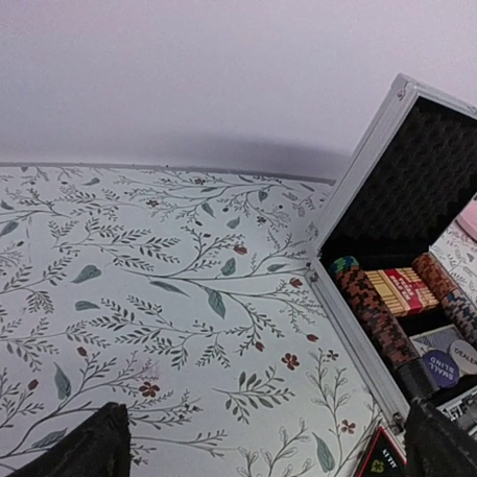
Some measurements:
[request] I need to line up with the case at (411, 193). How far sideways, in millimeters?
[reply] 160 millimeters right
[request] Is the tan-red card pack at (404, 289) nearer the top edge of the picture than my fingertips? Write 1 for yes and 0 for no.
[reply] 1
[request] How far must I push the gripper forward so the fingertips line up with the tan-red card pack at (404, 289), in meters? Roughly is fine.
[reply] 0.28 meters
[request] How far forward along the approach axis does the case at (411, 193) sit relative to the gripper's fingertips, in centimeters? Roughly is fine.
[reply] 30 centimeters
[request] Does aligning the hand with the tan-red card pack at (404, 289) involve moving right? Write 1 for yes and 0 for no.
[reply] 1
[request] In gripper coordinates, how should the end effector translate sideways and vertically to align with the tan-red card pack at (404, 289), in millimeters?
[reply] 161 millimeters right / 131 millimeters down
